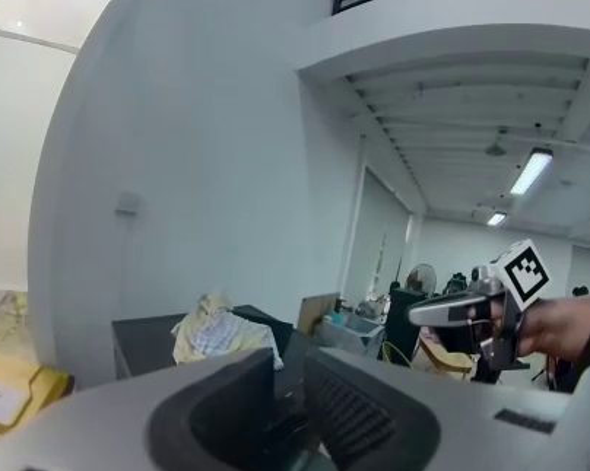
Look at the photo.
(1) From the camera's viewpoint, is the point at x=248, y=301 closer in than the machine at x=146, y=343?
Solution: No.
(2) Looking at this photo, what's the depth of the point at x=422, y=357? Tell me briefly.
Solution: Depth: 8.5 feet.
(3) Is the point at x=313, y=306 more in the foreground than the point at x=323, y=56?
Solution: No.
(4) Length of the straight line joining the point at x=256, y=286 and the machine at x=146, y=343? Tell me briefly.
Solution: Close to 2.8 feet.
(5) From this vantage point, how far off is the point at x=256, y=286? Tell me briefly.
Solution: About 4.4 feet.
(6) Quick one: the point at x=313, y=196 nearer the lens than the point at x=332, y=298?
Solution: Yes.
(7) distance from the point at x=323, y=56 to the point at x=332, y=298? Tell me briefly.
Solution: Estimated: 6.7 feet.
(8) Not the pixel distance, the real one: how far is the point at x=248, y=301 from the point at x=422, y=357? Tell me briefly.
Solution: Around 9.1 feet, point to point.
